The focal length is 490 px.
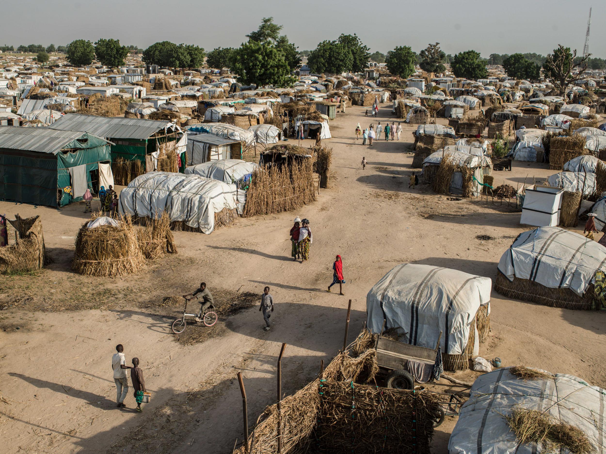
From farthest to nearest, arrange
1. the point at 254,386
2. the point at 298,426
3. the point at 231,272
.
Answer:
1. the point at 231,272
2. the point at 254,386
3. the point at 298,426

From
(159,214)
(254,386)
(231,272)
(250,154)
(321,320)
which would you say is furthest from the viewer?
(250,154)

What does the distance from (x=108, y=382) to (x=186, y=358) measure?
1586mm

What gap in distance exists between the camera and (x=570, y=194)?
720 inches

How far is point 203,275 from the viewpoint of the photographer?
14.5 m

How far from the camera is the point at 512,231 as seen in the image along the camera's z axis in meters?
18.5

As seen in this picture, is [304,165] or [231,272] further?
[304,165]

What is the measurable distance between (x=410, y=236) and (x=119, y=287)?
10.2 m

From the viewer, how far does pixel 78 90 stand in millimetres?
54500

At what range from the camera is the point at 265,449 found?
6.86 m

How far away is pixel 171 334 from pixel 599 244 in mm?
11626

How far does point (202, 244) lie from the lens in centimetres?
1680

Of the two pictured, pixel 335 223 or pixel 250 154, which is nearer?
pixel 335 223

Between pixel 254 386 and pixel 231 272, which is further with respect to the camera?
pixel 231 272

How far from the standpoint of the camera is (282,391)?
9219mm

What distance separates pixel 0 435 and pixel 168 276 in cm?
677

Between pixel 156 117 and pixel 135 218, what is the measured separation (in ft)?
47.4

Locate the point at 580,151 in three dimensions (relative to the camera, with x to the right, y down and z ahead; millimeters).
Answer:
(15902, -4307, 28047)

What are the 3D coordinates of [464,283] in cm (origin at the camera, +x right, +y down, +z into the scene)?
(347, 121, 1051)

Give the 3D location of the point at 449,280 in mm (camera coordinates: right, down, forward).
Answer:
(3161, 1164, 10539)

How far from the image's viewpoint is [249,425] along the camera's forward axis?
325 inches

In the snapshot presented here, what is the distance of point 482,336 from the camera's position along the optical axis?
10977 millimetres

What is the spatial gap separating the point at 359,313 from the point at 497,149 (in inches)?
896
